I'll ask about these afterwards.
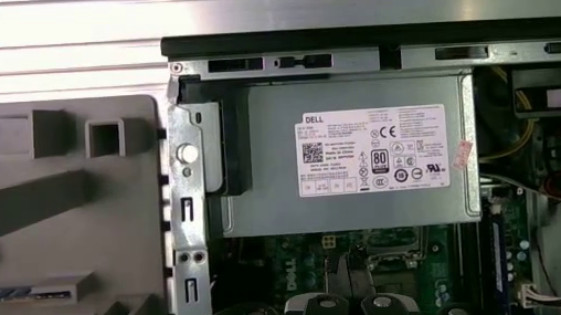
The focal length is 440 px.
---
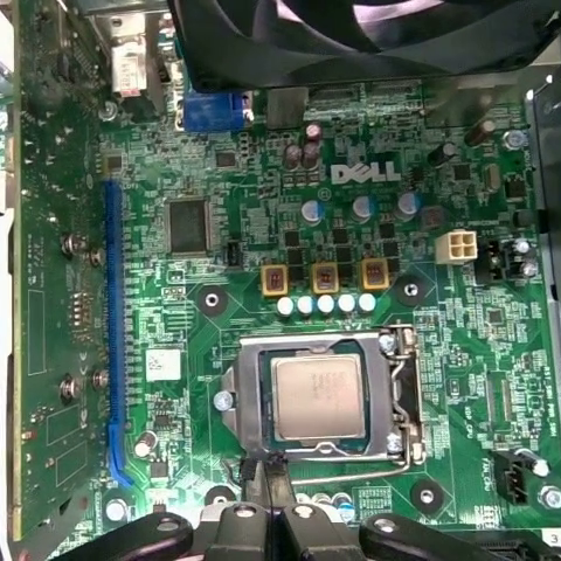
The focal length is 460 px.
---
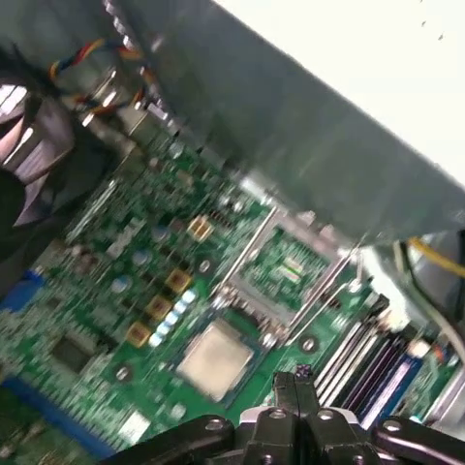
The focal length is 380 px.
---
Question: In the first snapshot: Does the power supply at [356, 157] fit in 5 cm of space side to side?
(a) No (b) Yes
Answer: a

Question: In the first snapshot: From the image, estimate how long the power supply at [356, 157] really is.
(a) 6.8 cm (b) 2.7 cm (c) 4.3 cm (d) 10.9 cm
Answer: d

